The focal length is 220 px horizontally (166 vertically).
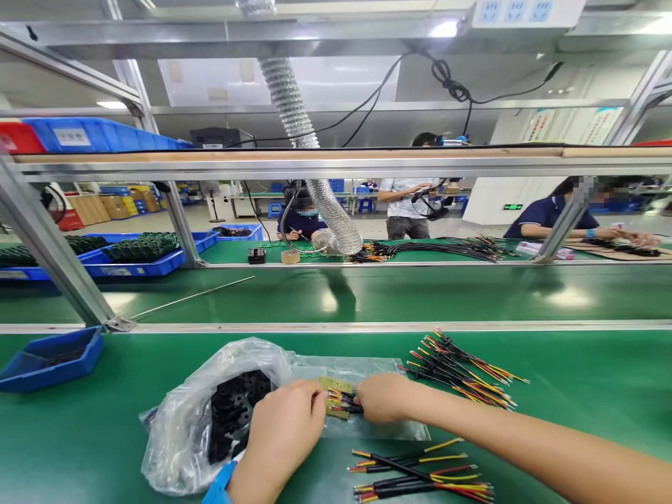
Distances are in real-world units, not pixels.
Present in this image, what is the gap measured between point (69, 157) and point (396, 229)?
1854mm

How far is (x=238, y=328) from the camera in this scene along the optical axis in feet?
1.768

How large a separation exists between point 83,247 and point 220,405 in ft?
4.242

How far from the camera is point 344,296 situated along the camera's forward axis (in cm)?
82.6

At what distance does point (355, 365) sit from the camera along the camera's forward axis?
454mm

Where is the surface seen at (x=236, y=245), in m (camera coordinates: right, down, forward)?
(-0.610, -0.048, 1.304)

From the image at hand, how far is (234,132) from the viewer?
1.751ft

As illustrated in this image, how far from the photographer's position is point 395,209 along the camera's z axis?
6.169 feet

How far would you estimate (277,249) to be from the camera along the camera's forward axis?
124.1 cm

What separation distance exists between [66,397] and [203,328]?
0.878 feet

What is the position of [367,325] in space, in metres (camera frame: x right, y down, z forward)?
(0.078, 0.256, 0.586)

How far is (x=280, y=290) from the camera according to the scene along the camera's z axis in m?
0.770

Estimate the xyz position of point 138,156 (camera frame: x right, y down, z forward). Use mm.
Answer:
(-340, -218, 354)

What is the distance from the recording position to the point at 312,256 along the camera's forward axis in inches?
41.19

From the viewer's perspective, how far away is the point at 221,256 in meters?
1.198
